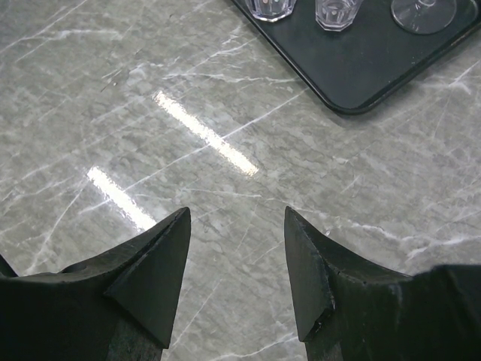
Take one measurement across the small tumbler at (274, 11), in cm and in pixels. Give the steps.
Real size: about 5.3 cm
Edge pixels: (250, 11), (291, 11)
Size in pixels = 291 - 250 = 41 px
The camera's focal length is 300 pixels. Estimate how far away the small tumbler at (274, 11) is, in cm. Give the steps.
Depth = focal length * real size / size in pixels = 300 * 5.3 / 41 = 38.8 cm
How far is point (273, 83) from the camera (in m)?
0.361
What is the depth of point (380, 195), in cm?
31.9
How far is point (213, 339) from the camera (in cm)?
31.3
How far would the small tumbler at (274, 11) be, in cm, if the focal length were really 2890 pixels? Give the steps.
Depth = focal length * real size / size in pixels = 2890 * 5.3 / 41 = 373.6 cm
